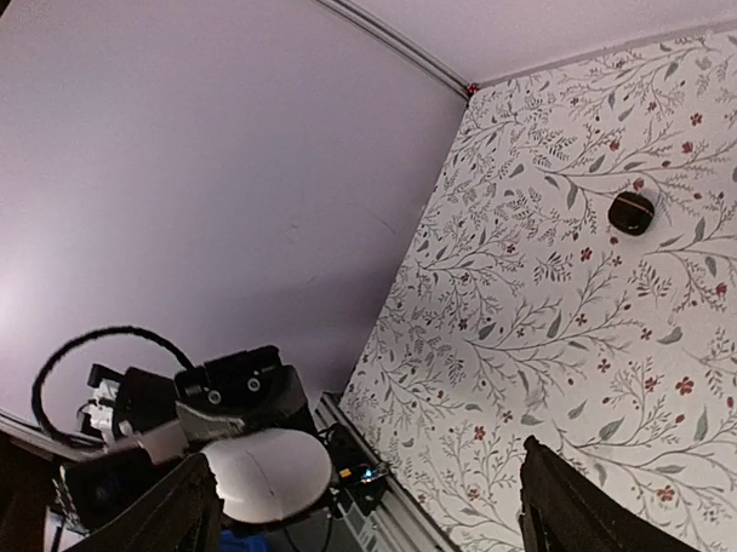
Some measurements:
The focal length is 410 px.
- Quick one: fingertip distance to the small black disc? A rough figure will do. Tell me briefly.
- Straight-line range from the fingertips to the small black disc: 41 centimetres.
